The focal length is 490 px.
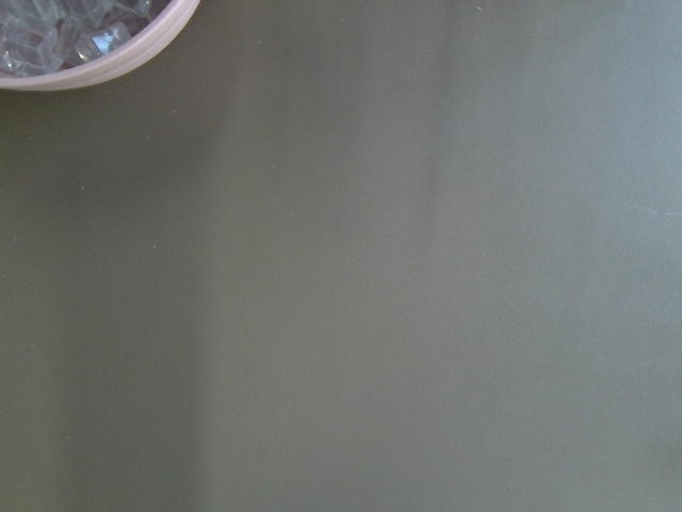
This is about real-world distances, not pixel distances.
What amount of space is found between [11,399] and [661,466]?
0.472 meters

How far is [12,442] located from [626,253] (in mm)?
449

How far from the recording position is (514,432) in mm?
363

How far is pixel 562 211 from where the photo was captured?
35.4 cm

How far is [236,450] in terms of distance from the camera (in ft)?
1.128

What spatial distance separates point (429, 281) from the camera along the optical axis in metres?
0.348

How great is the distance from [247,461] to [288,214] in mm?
175

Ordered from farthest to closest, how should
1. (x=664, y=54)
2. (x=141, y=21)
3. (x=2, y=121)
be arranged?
(x=664, y=54) → (x=2, y=121) → (x=141, y=21)

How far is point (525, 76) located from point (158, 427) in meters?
0.352

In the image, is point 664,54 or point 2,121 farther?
point 664,54

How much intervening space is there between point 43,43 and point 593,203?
365 mm

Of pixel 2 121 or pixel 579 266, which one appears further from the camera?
pixel 579 266

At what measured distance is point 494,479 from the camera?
36.4 cm

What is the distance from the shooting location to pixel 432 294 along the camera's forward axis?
13.75 inches

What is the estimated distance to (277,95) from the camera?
1.081 feet

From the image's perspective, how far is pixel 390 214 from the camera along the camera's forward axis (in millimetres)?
342

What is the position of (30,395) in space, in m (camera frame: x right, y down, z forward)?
(-0.208, 0.094, 0.328)

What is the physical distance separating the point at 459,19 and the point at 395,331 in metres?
0.219

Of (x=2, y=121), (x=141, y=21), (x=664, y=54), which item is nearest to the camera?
(x=141, y=21)

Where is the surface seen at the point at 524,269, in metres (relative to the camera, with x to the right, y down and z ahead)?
(0.131, 0.011, 0.354)

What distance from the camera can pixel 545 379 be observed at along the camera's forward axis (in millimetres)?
362

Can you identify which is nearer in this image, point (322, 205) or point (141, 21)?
point (141, 21)

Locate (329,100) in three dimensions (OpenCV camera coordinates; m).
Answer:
(-0.008, -0.104, 0.333)
